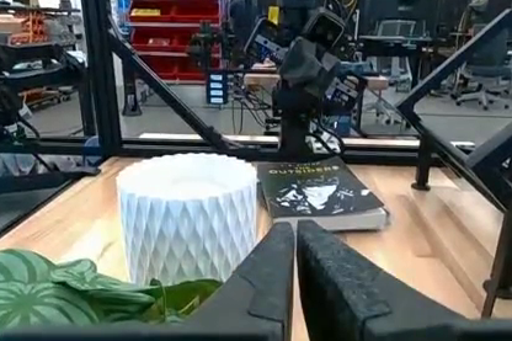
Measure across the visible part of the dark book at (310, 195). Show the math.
Actual size ~ 14.8 cm
Endpoints: (264, 197), (371, 193)
Size in the image = sqrt((371 - 264)**2 + (197 - 193)**2) = 107 px
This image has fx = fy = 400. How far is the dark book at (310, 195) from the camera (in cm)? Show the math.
Distance = focal length * actual size / size in the image = 400 * 14.8 / 107 = 55.3 cm
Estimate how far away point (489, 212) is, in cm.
56.0
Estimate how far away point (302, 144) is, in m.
0.75
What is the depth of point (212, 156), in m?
0.40
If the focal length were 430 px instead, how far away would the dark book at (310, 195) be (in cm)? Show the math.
Distance = focal length * actual size / size in the image = 430 * 14.8 / 107 = 59.5 cm
